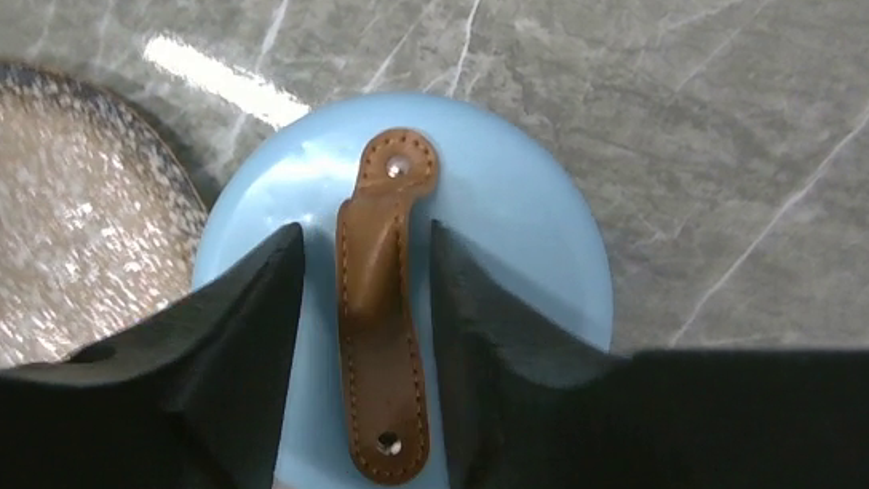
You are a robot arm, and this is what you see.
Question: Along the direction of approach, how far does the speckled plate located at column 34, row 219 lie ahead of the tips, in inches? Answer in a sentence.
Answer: For the fingertips to be even with the speckled plate located at column 34, row 219, the arm must advance 4.0 in.

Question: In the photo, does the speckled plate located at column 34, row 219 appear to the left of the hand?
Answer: Yes.

